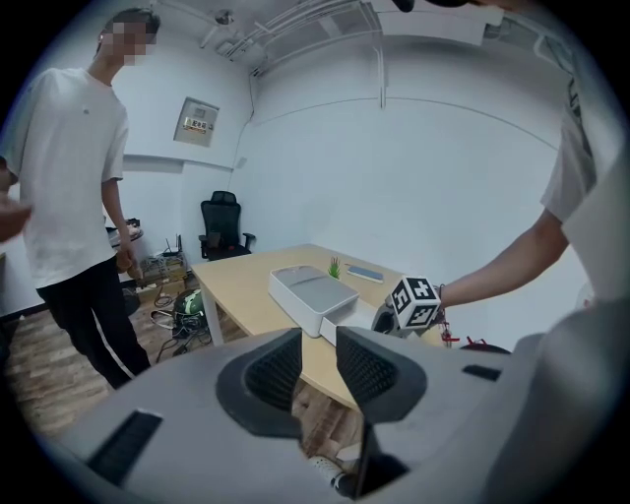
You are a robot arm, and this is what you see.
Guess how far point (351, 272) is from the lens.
It's about 85 centimetres away.
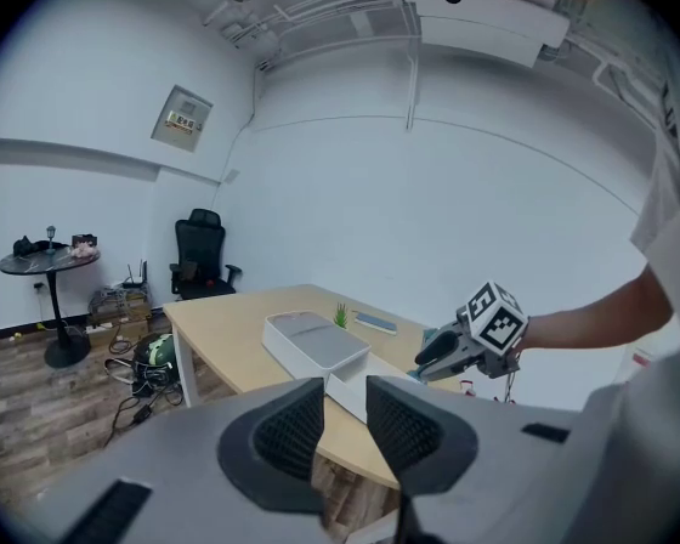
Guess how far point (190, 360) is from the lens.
It's about 57 centimetres away.
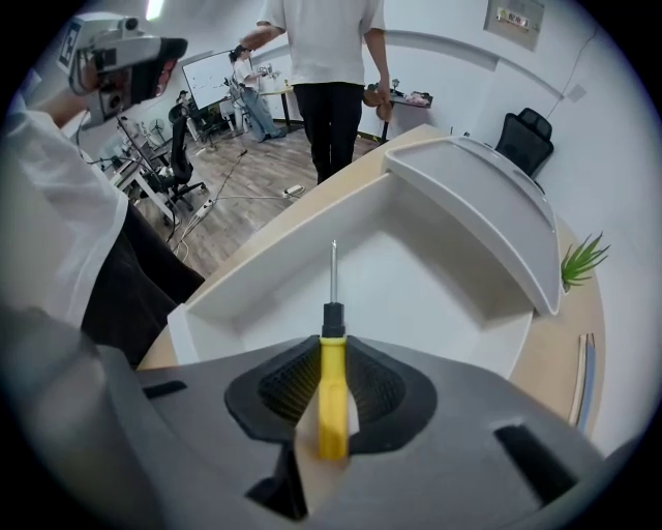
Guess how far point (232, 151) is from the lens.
It's about 201 centimetres away.
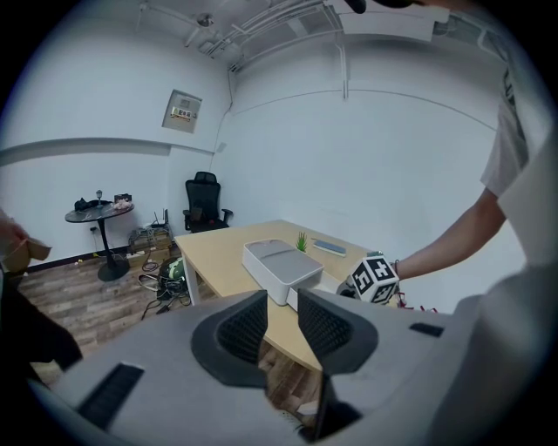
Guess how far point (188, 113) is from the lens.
It's about 129 centimetres away.
